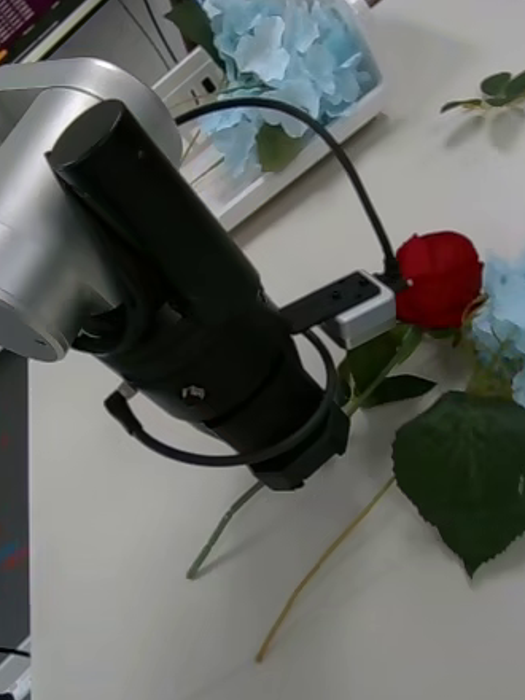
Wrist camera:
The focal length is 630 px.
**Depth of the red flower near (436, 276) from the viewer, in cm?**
38.8 centimetres.

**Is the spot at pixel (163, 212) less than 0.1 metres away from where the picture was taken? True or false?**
False.

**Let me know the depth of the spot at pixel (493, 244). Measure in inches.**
19.3 inches.

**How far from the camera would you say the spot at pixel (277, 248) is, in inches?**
26.0 inches.

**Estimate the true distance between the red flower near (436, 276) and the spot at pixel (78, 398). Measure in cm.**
45.6 centimetres.

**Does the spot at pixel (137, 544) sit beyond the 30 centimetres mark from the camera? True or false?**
True.

